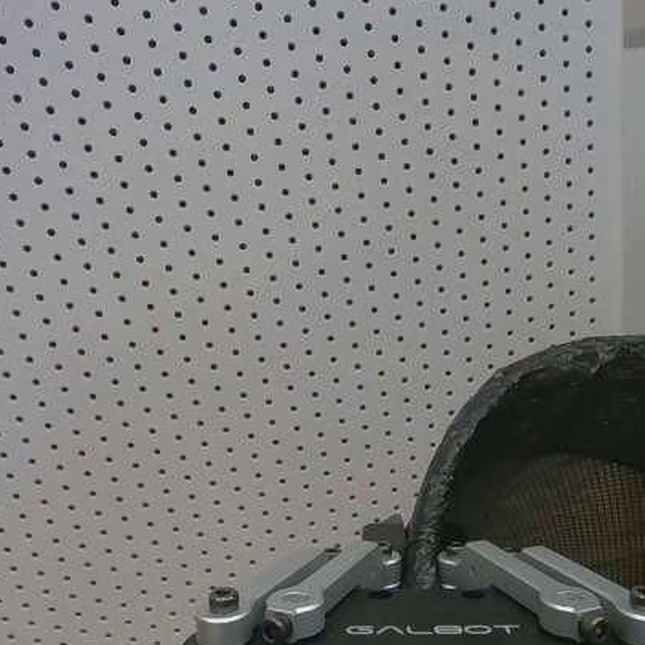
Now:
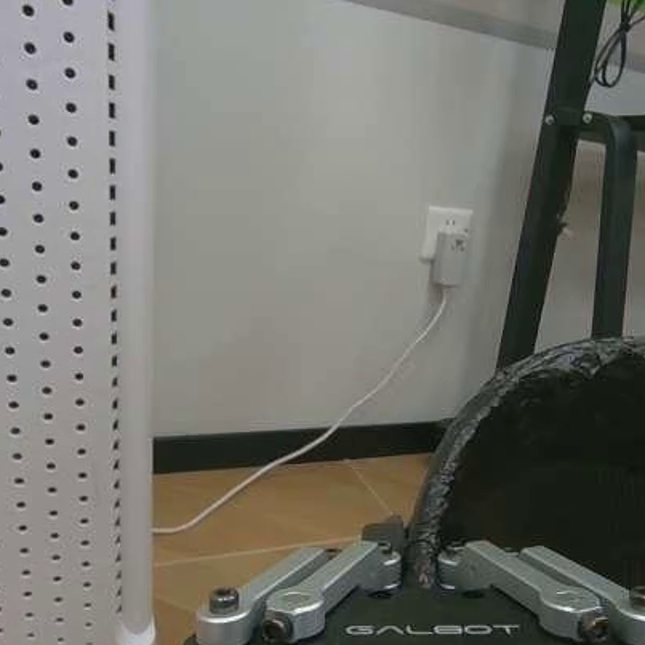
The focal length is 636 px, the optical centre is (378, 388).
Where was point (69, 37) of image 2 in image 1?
[585, 169]
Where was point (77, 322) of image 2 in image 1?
hidden
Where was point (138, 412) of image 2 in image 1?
hidden
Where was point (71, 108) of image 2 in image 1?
[586, 215]
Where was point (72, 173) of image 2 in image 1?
[586, 258]
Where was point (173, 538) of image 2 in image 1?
hidden
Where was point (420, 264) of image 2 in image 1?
out of view
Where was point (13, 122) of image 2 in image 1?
[556, 234]
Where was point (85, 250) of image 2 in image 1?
[595, 309]
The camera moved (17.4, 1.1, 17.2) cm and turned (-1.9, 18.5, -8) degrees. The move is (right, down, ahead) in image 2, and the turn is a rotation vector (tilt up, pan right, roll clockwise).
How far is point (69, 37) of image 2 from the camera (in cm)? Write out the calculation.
Match in image 1: (585, 169)
Lens distortion: small
With the camera's turn undone = (585, 169) rotated by (1.9, -18.5, 8) degrees = (403, 174)
Disparity in x = 403 - 69 = 334 px
Pixels from centre = 403 - 378 = 25 px
Depth = (focal length × move right - pixels from centre × move ahead) / disparity = (636 × 17.4 - 25 × 17.2) / 334 = (11066.4 - 430) / 334 = 10636.4 / 334 = 31.8 cm
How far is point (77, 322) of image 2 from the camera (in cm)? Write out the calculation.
Match in image 1: hidden, so can't triangulate
Depth by eye ≈ 36.3 cm
